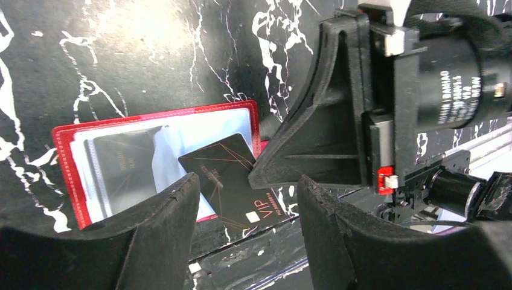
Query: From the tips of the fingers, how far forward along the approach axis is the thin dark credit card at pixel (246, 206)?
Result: 14 millimetres
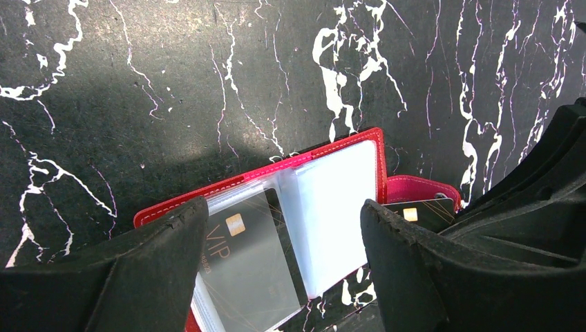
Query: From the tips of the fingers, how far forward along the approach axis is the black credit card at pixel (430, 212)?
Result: 24 millimetres
